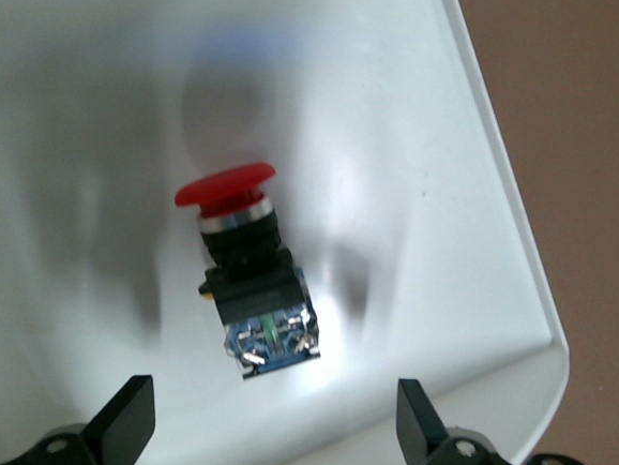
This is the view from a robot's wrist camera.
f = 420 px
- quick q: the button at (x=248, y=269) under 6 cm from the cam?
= No.
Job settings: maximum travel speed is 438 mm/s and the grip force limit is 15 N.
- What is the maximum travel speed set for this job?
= The maximum travel speed is 438 mm/s.
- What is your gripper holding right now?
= My gripper isn't holding anything.
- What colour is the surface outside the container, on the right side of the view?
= The surface on the right is brown.
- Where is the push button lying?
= In the white bin.
